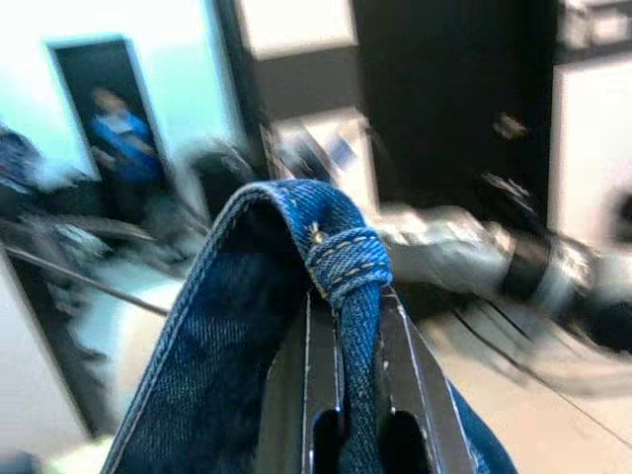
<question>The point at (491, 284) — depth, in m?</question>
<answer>I'd say 0.32 m.</answer>
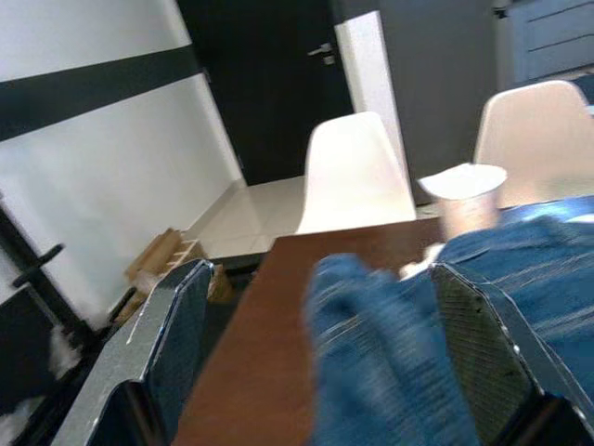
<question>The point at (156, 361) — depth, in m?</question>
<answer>I'd say 0.07 m.</answer>
